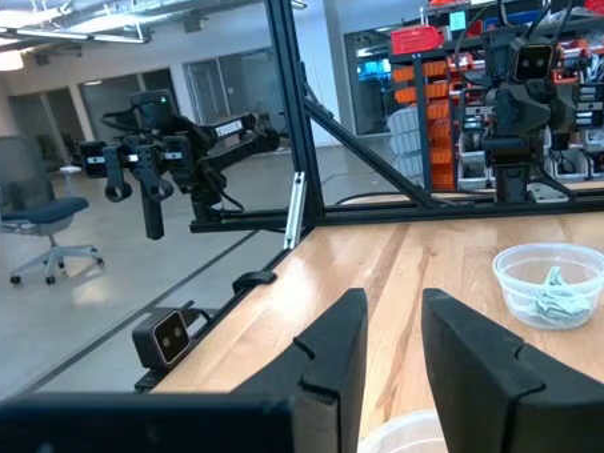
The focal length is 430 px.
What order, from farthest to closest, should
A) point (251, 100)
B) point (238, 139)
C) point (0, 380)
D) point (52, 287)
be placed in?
point (251, 100)
point (52, 287)
point (0, 380)
point (238, 139)

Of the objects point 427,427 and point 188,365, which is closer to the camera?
point 427,427

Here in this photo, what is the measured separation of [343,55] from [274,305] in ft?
17.096

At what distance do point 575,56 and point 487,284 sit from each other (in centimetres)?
199.8

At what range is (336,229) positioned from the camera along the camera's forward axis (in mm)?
785

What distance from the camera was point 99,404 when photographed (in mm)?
37

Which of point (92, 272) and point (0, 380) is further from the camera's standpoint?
point (92, 272)

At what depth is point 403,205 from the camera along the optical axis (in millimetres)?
792

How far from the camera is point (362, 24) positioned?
5.120m

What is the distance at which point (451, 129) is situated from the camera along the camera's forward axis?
2546mm

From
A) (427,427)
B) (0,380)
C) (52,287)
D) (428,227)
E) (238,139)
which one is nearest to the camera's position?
(427,427)

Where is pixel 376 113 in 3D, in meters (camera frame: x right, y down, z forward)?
(0.927, -1.383, 5.255)

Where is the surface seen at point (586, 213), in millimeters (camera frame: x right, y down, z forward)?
(450, -20, 637)

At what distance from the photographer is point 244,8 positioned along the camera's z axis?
210.65 inches

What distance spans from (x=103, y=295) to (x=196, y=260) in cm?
64.1

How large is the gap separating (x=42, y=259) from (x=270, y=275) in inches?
134.86

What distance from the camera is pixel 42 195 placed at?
3.509 metres

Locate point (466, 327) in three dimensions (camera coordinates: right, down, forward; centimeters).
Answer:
(3.1, 1.9, 7.8)

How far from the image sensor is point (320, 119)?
76.0 cm

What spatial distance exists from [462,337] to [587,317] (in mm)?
381

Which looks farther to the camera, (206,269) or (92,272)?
(92,272)

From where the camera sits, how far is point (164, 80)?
5595mm

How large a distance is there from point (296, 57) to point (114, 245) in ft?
12.145
